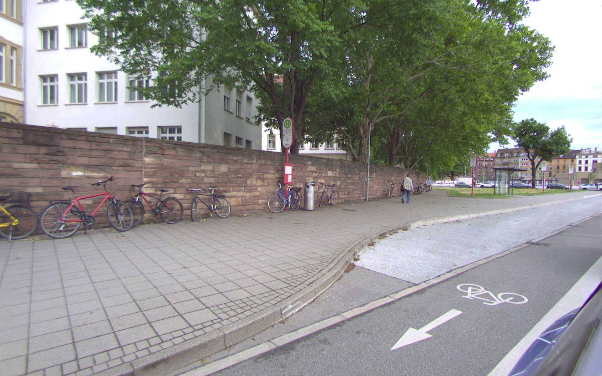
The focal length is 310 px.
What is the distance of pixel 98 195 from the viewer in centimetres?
701

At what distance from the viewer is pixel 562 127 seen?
4752cm

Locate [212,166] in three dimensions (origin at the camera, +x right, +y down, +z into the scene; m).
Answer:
(-2.69, -0.56, 9.92)

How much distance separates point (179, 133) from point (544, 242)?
715 inches

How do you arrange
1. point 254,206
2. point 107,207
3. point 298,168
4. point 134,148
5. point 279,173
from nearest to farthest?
point 107,207 → point 134,148 → point 254,206 → point 279,173 → point 298,168

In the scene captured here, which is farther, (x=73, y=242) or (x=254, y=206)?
(x=254, y=206)

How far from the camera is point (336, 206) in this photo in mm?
14076

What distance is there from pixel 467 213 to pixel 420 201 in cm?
574

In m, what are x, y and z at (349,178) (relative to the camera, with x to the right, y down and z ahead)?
(2.82, -0.29, 16.84)

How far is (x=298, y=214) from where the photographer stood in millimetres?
11042

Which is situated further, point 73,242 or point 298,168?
point 298,168

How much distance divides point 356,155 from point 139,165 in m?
14.4

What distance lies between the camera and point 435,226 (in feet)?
34.5

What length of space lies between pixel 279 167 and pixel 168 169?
461cm

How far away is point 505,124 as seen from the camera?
90.0 ft

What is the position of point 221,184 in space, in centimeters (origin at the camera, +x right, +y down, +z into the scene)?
(-247, 1, 1022)

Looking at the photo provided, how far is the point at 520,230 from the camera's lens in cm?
1043

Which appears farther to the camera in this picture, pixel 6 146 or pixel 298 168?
pixel 298 168

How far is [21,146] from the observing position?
6378 mm

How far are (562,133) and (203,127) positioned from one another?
53771 mm

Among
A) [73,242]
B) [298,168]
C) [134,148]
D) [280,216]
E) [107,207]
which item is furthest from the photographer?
[298,168]

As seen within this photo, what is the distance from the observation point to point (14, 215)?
6185mm

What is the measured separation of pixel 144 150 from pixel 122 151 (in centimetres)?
53
